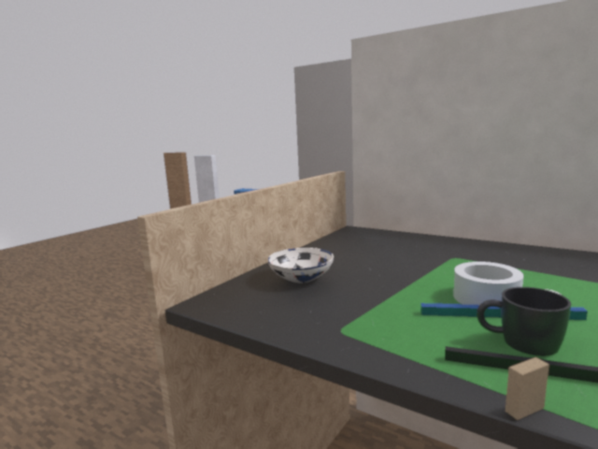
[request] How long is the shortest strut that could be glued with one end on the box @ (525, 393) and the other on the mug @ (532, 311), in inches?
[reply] 4
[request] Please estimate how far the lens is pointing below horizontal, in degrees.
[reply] 13
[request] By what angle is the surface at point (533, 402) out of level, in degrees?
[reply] 90
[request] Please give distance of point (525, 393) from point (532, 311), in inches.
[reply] 5
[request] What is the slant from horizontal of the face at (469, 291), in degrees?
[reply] 90
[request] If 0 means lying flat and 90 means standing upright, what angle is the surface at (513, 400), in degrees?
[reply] 90
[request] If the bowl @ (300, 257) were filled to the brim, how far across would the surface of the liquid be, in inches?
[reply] 5
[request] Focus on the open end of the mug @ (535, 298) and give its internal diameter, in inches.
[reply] 3
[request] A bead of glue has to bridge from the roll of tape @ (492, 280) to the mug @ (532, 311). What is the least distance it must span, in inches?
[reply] 2
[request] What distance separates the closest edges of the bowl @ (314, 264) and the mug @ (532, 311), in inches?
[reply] 12
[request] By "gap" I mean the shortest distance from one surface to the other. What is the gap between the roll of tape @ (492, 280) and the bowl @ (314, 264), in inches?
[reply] 9
